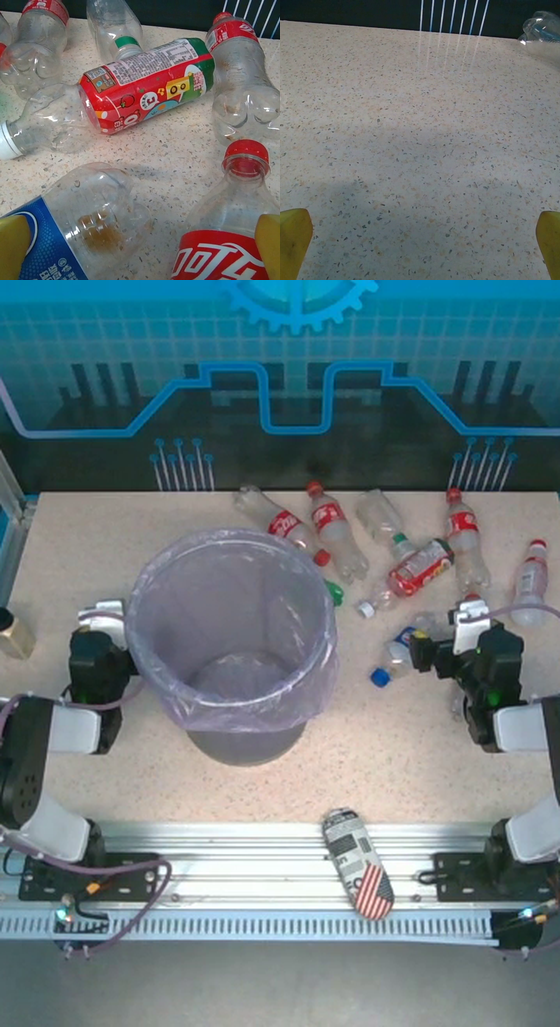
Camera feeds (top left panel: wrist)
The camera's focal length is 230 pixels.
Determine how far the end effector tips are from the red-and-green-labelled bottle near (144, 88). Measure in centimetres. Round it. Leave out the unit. 13
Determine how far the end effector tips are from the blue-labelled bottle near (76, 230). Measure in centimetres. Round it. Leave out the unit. 4
